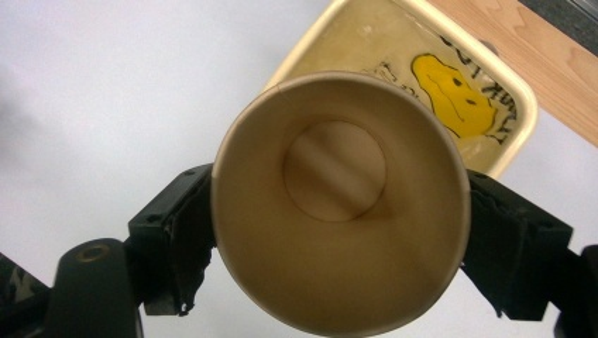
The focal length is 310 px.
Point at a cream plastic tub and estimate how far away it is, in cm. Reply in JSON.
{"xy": [389, 38], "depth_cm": 24.9}
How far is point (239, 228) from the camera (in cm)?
8.6
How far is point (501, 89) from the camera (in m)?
0.204
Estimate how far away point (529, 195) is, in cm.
34.7
